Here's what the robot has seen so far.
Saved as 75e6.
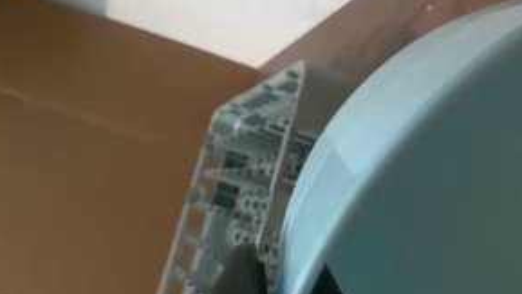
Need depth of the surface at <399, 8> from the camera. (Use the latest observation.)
635 millimetres.

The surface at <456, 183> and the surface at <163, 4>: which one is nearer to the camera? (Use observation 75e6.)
The surface at <456, 183>.

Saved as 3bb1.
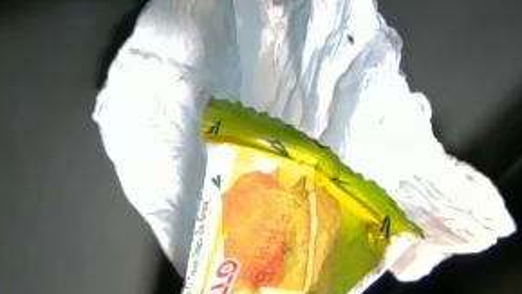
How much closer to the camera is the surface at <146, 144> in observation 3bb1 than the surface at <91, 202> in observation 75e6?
1045 millimetres.

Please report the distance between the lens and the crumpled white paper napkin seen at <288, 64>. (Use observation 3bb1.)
154 millimetres.

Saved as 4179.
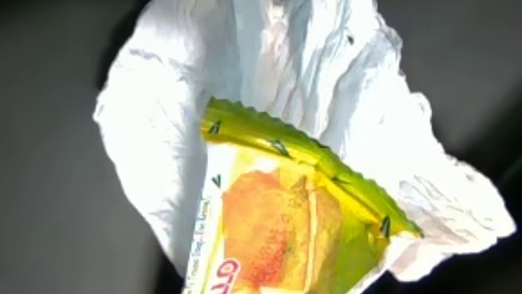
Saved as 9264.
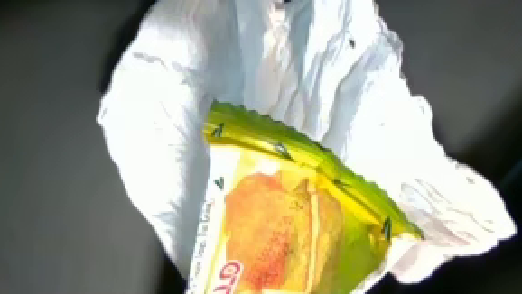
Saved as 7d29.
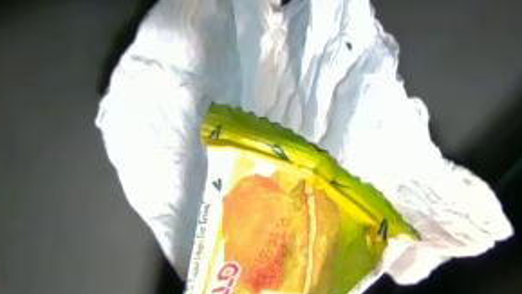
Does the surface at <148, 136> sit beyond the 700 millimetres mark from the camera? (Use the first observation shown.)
Yes.

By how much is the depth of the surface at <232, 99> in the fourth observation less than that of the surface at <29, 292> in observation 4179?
26 millimetres.

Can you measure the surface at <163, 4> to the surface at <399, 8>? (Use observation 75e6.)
565 millimetres.

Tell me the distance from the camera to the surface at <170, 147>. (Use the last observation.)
161 millimetres.

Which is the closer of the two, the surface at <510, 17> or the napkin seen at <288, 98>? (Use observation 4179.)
The napkin seen at <288, 98>.

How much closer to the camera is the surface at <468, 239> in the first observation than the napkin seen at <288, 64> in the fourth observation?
26 millimetres.

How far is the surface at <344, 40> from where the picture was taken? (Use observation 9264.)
155 millimetres.

